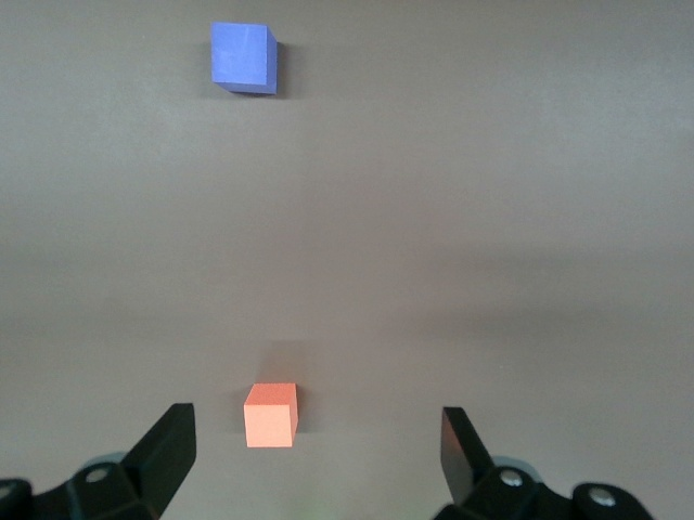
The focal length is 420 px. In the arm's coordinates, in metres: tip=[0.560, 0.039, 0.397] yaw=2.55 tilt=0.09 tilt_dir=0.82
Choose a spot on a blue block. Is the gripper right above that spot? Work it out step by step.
Blue block: at (244, 48)
Spot straight below the gripper: (342, 246)
Offset right in the image: about -0.101 m
Offset up in the image: about 0.228 m
Image right, in the arm's axes = (cos(yaw), sin(yaw)) = (cos(2.55), sin(2.55)) = (-0.830, 0.558)
Image up, in the arm's axes = (-sin(yaw), cos(yaw)) = (-0.558, -0.830)
Move = offset right * image right + offset up * image up = -0.101 * (-0.830, 0.558) + 0.228 * (-0.558, -0.830) = (-0.043, -0.246) m
New position = tip + move = (0.560, 0.039) + (-0.043, -0.246) = (0.517, -0.207) m
Distance to move = sqrt((-0.043)^2 + (-0.246)^2) = 0.250 m
Lined up (within 0.02 m)? 0.250 >= 0.02, so no
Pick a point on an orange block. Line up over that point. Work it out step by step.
Orange block: at (271, 414)
Spot straight below the gripper: (342, 246)
Offset right in the image: about -0.094 m
Offset up in the image: about -0.209 m
Image right, in the arm's axes = (cos(yaw), sin(yaw)) = (cos(2.55), sin(2.55)) = (-0.830, 0.558)
Image up, in the arm's axes = (-sin(yaw), cos(yaw)) = (-0.558, -0.830)
Move = offset right * image right + offset up * image up = -0.094 * (-0.830, 0.558) + (-0.209) * (-0.558, -0.830) = (0.195, 0.121) m
New position = tip + move = (0.560, 0.039) + (0.195, 0.121) = (0.755, 0.160) m
Distance to move = sqrt(0.195^2 + 0.121^2) = 0.229 m
Lined up already (within 0.02 m)? 0.229 >= 0.02, so no
